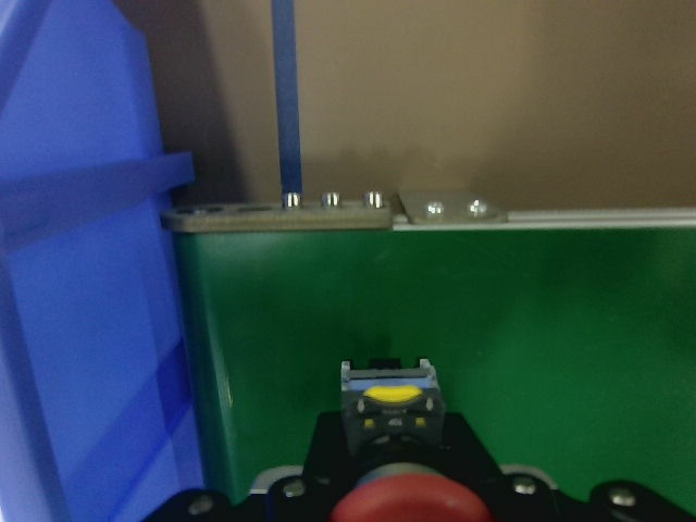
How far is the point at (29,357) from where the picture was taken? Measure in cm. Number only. 12.2
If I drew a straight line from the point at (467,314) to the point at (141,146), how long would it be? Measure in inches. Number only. 5.7
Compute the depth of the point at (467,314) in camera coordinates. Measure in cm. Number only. 17.4
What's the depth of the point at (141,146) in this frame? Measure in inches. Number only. 8.1
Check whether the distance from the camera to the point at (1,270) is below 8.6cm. No.
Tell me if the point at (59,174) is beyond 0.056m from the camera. Yes.
